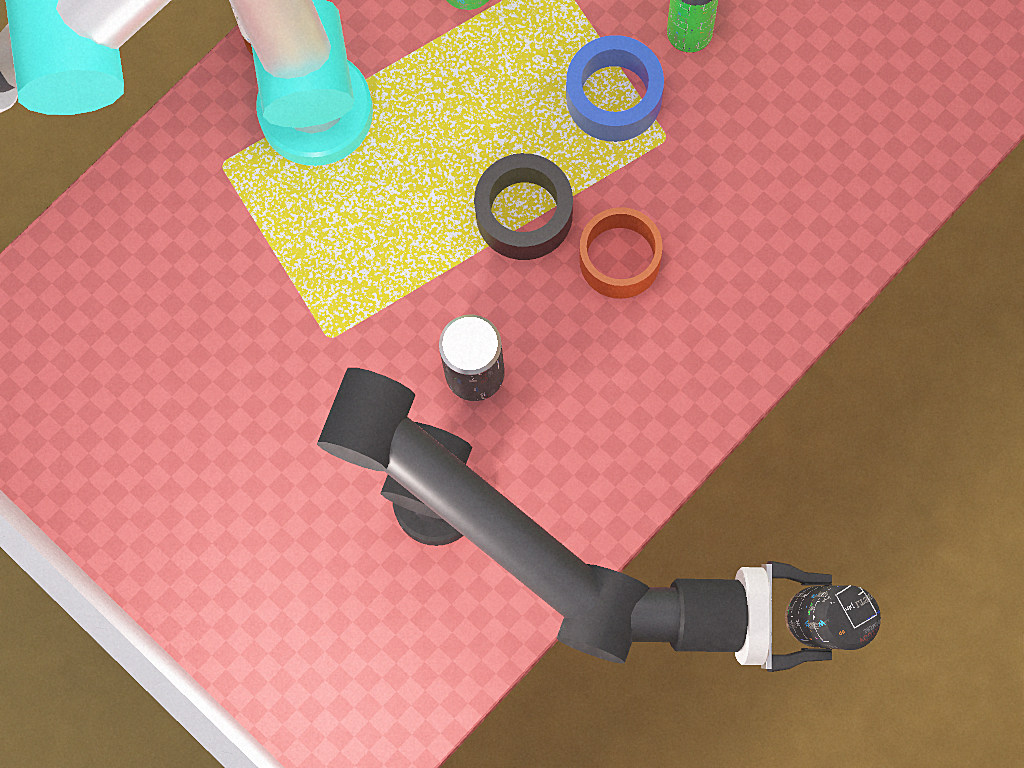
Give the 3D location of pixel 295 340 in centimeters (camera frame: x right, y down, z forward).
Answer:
(-24.2, -4.9, 229.5)

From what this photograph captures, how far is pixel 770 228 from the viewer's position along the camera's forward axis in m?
2.31

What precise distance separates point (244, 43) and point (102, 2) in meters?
0.52

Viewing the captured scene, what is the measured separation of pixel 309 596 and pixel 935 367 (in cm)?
113.8

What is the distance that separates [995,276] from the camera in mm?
2990

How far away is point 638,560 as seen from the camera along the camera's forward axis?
9.506 ft

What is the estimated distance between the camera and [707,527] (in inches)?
114.45

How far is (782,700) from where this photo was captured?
2843mm

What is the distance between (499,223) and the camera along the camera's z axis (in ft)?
7.46

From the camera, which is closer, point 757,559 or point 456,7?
point 456,7

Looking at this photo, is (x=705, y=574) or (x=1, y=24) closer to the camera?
(x=705, y=574)

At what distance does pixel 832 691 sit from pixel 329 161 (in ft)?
3.51

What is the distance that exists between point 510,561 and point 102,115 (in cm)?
140.5

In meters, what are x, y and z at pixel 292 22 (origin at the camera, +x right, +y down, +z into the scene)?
(-0.219, -0.361, 2.051)

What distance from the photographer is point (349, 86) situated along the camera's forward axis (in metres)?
2.20

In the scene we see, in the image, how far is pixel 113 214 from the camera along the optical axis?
7.672 feet
